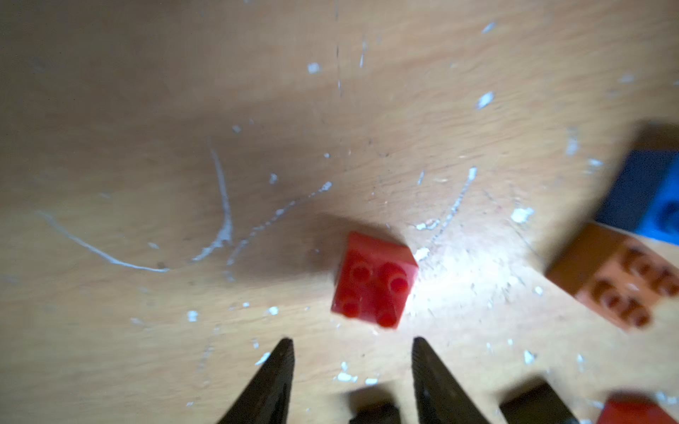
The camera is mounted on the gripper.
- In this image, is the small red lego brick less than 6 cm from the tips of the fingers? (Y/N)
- Y
